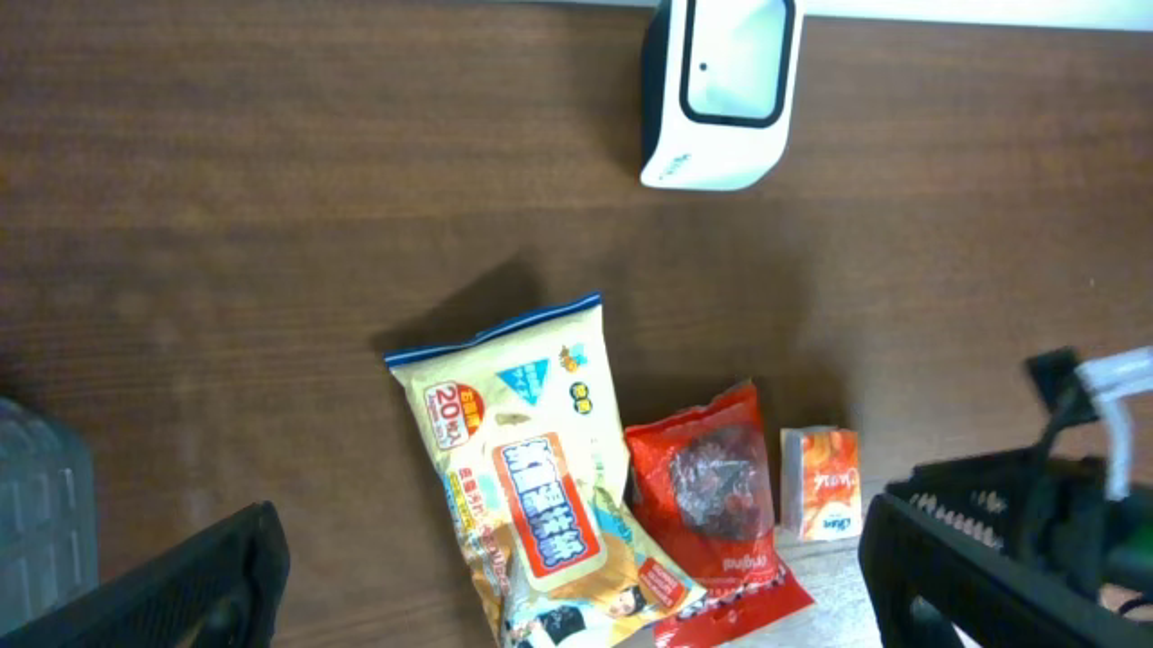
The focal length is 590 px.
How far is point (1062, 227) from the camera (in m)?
0.525
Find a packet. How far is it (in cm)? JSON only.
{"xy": [579, 582], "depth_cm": 33.9}
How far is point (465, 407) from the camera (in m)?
0.351
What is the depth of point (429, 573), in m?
0.371
